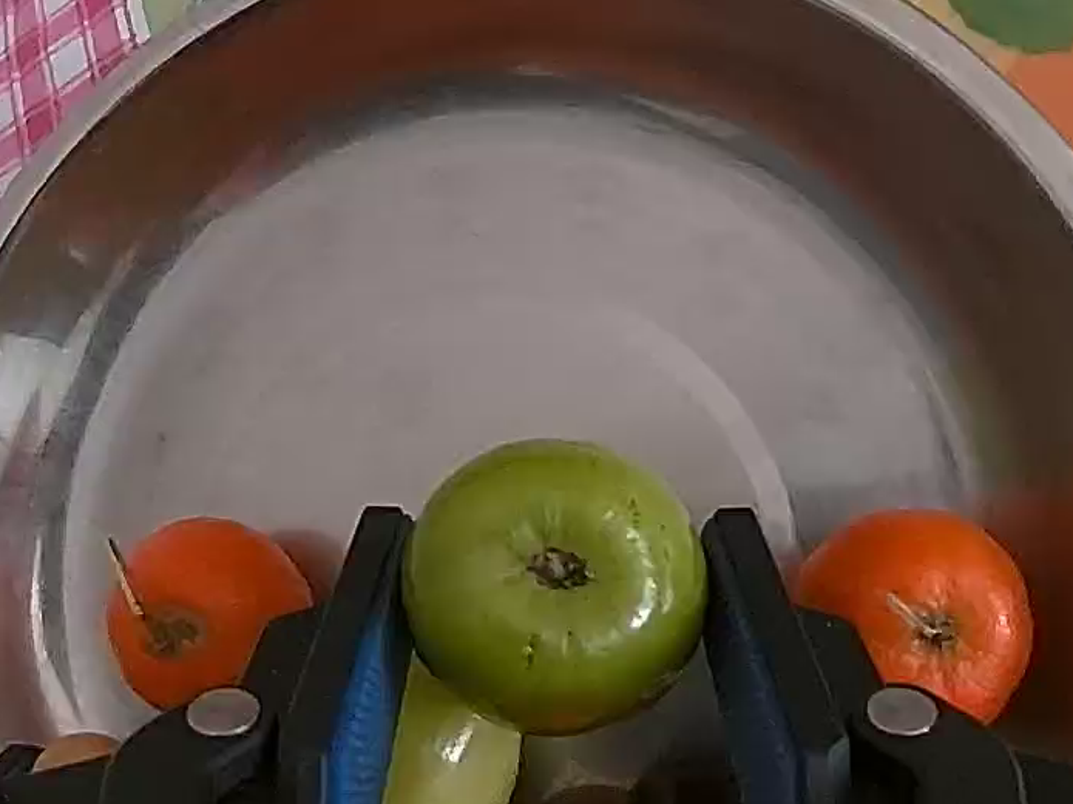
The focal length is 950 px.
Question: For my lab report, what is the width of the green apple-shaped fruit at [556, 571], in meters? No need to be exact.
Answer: 0.03 meters

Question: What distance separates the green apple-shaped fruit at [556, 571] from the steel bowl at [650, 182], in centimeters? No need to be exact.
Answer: 8 centimeters

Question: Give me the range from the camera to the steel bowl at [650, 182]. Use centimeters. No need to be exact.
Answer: 17 centimeters

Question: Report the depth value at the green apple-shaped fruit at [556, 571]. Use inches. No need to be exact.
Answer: 4 inches

